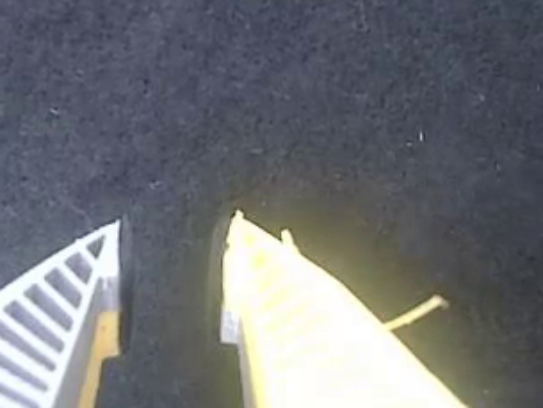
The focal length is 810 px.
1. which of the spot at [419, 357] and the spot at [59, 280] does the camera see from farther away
The spot at [419, 357].
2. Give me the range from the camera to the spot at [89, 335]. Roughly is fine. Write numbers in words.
Four inches.
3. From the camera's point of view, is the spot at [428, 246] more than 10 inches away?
Nope.
